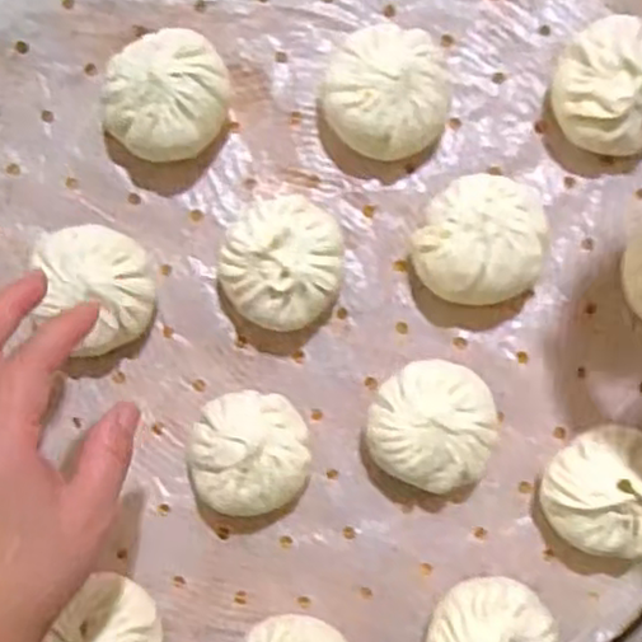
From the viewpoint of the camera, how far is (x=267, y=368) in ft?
1.566

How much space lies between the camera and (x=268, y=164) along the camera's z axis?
0.488 meters

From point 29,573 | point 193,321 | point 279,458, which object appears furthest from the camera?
point 193,321

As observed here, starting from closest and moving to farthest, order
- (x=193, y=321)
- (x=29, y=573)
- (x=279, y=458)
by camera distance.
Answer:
(x=29, y=573) < (x=279, y=458) < (x=193, y=321)

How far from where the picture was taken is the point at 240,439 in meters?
0.432

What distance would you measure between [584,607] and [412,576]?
0.312 feet

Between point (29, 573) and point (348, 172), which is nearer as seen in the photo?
point (29, 573)

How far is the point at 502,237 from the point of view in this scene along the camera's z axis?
441 millimetres

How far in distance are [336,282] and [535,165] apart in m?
0.133

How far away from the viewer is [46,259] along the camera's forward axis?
1.439ft

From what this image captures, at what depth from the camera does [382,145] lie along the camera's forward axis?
1.504 ft

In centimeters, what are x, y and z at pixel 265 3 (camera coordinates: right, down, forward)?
(-3.2, -17.5, 49.1)

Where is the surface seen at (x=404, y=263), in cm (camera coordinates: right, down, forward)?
(4.6, -3.1, 48.3)

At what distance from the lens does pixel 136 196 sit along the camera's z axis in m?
0.482

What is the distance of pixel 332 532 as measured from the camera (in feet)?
1.534

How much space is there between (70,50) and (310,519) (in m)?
0.296

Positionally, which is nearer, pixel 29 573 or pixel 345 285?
pixel 29 573

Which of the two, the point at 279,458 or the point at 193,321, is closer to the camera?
the point at 279,458

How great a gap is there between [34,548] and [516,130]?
337mm

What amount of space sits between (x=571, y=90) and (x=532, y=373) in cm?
14.8

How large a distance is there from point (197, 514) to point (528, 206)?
242 mm

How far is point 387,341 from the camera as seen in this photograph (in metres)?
0.479

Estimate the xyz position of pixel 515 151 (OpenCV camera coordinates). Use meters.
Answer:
(0.107, -0.092, 0.490)
